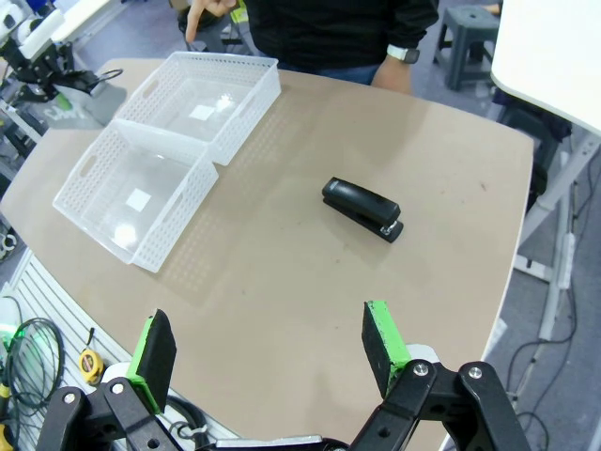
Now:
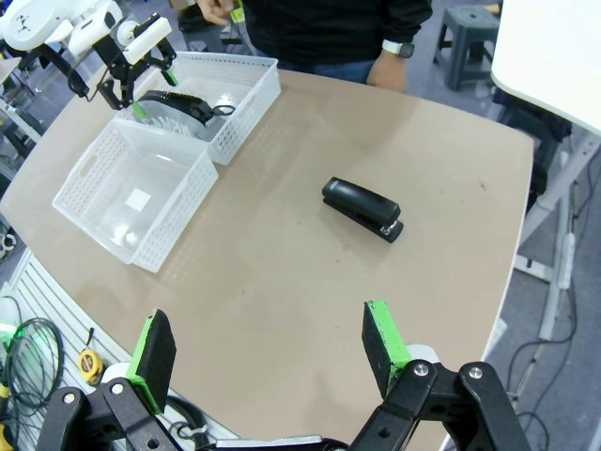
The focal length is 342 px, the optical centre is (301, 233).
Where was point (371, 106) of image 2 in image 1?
[371, 106]
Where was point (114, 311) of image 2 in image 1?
[114, 311]
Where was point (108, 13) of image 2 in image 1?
moved
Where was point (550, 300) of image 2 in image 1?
[550, 300]
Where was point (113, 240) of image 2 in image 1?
[113, 240]
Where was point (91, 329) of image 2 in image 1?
[92, 329]
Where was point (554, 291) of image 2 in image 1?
[554, 291]
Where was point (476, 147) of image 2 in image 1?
[476, 148]
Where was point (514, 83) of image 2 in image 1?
[514, 83]
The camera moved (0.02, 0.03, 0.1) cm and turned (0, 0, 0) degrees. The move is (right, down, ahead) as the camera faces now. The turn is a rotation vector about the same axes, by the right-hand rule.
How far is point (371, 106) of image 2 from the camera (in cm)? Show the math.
Match in image 1: (371, 106)
Lens distortion: too large to triangulate
Depth ≈ 55.9 cm
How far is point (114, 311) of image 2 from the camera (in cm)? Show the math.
Match in image 1: (114, 311)
Lens distortion: too large to triangulate
Depth ≈ 48.9 cm
